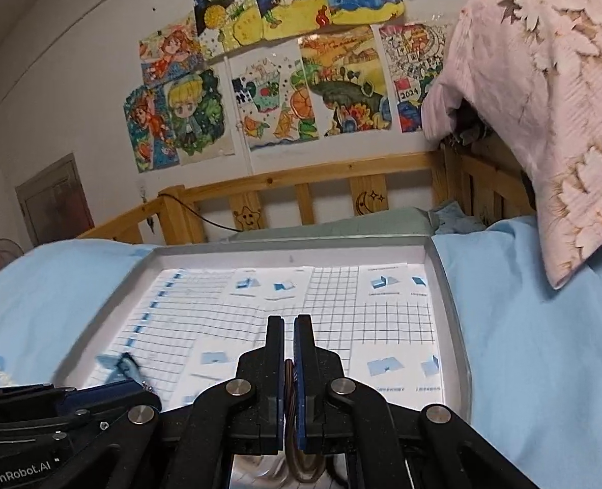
In this photo, of pixel [403, 169] and pixel [79, 428], the more distant one is pixel [403, 169].
In this photo, of pixel [52, 130] and pixel [355, 215], the more distant one is pixel [52, 130].
In this photo, of pixel [369, 335] and pixel [293, 165], the more distant one is pixel [293, 165].
Pixel [303, 120] is at a depth of 1009 mm.
The segment joining pixel [293, 165] and pixel [303, 120] has a length of 162 mm.
